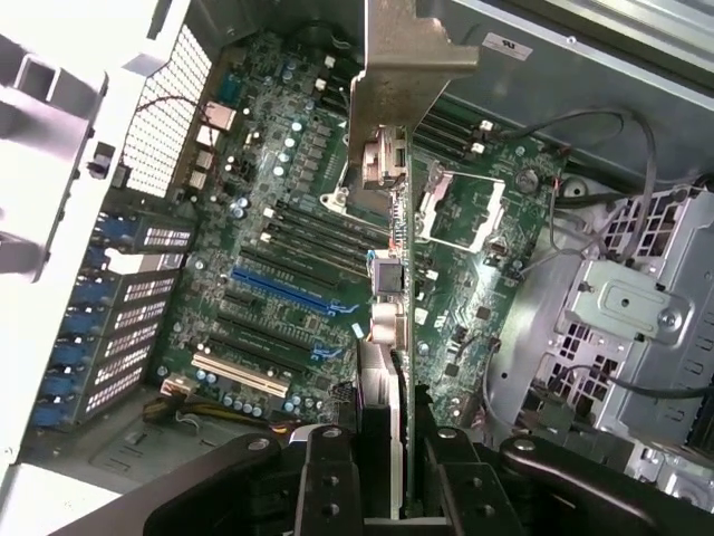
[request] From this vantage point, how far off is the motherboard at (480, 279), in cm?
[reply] 39.5cm
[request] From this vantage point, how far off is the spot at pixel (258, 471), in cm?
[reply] 9.5cm
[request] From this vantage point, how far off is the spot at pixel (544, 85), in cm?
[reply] 30.8cm
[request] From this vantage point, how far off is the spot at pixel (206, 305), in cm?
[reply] 38.8cm
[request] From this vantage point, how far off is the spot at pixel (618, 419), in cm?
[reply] 32.6cm
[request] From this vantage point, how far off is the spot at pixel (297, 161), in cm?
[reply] 38.3cm
